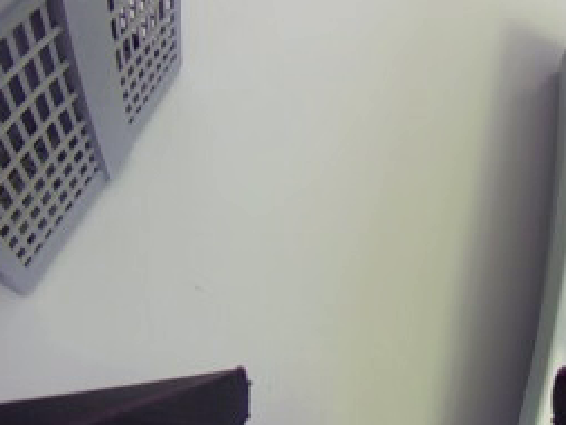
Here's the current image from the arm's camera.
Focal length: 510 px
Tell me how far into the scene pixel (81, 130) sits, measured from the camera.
Approximately 18.9 cm.
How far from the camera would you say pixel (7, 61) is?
Approximately 13.5 cm.
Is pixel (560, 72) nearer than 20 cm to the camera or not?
No.
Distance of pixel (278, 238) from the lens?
Approximately 21.7 cm.
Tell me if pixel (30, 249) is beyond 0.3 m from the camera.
No.
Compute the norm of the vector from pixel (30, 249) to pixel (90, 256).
Approximately 2.8 cm.
